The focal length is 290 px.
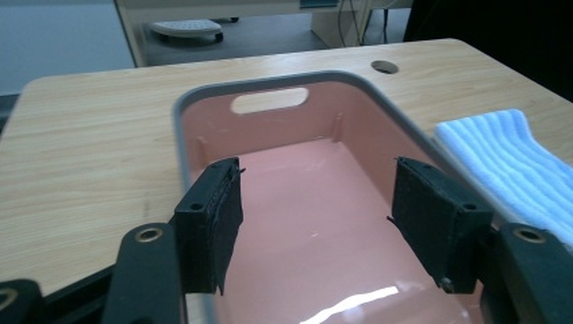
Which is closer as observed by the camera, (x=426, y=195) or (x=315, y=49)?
(x=426, y=195)

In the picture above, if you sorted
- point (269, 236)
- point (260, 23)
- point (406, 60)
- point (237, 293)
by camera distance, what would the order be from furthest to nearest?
1. point (260, 23)
2. point (406, 60)
3. point (269, 236)
4. point (237, 293)

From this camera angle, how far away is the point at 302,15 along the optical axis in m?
2.256

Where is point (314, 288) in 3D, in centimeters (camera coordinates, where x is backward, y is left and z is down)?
(-23.6, -2.2, 10.2)

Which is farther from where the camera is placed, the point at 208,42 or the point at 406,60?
the point at 208,42

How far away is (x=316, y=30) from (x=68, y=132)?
6.378ft

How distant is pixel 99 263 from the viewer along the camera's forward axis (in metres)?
0.240

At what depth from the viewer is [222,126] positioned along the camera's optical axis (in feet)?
0.995

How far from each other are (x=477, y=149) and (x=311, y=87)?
20.8 centimetres

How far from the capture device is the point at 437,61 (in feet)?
1.806

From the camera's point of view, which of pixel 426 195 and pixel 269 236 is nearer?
pixel 426 195

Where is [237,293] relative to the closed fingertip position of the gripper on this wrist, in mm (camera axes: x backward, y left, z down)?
(-115, 48, 95)

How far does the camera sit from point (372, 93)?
29.2cm

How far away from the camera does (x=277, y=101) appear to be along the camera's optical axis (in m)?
0.419

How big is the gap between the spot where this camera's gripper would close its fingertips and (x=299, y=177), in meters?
0.205

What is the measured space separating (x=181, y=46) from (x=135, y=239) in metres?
1.934

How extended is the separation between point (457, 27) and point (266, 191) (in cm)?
124.6

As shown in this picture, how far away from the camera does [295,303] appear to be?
22.7 centimetres

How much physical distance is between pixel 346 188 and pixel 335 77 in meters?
0.118

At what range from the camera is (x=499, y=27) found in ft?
3.353

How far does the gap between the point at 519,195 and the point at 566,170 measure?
88mm

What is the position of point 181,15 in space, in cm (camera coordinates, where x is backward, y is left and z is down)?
(-128.1, 46.1, -64.6)

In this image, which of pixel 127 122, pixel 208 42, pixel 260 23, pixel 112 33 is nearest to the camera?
pixel 127 122

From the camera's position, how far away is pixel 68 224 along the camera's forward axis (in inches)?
10.34

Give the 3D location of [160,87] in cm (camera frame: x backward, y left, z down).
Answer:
(-42.6, 18.5, -11.0)

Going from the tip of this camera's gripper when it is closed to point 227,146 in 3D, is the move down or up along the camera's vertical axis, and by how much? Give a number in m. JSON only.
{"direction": "up", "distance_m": 0.025}

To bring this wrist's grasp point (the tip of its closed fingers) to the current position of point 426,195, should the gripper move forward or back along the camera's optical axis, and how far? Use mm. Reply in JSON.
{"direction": "back", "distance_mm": 31}
